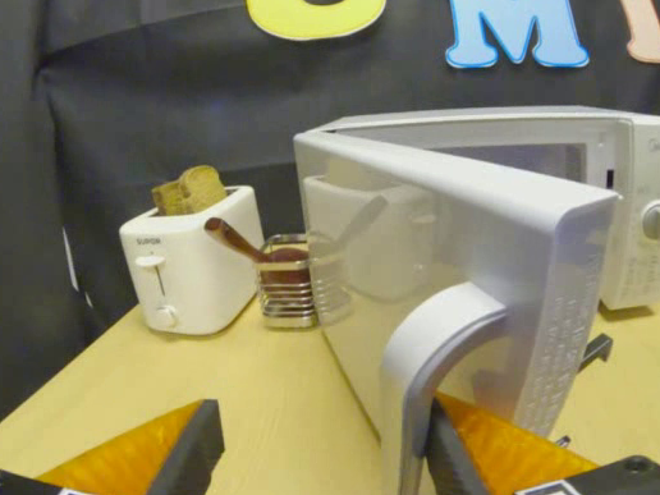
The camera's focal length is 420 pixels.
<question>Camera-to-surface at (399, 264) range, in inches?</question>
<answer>7.9in</answer>
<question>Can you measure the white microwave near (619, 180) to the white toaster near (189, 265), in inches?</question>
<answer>20.5in</answer>
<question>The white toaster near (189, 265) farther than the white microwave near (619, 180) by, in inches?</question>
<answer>4.2in</answer>
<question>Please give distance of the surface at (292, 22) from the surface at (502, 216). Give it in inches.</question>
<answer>31.6in</answer>
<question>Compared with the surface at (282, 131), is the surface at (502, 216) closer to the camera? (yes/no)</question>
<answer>yes</answer>
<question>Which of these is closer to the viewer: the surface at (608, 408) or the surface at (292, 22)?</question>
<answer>the surface at (608, 408)</answer>
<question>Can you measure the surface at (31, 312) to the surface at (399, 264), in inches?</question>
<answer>33.1in</answer>
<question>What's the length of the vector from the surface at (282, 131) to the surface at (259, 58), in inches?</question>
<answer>7.2in</answer>
